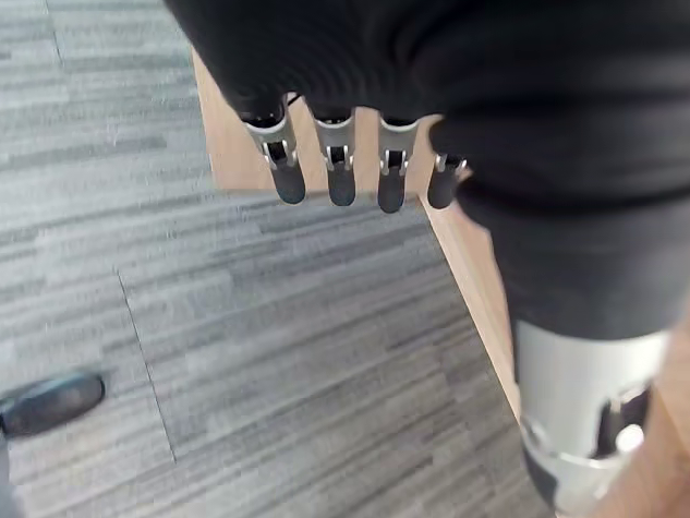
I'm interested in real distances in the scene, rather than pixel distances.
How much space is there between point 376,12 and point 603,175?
0.04 m

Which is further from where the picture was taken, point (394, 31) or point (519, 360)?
point (519, 360)

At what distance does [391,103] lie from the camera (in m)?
0.08

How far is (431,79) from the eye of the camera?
2.29 inches

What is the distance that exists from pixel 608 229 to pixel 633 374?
33 mm

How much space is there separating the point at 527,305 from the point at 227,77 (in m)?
0.09

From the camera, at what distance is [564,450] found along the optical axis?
76 millimetres

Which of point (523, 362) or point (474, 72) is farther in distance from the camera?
point (523, 362)

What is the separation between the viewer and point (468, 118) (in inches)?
2.31

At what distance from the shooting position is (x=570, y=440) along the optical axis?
7.4 cm

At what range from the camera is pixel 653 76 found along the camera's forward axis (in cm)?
4.5

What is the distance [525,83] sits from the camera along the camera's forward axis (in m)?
0.05

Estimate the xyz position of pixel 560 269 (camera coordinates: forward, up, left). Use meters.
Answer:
(0.060, -0.002, -0.038)

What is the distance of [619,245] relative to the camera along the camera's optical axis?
53 millimetres

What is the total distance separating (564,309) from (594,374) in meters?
0.02

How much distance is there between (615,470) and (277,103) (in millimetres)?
131

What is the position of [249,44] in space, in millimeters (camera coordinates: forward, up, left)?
(72, 43, 19)

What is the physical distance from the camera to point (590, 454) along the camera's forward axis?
7.3 centimetres

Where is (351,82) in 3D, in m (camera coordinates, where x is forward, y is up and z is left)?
(0.072, 0.036, -0.001)
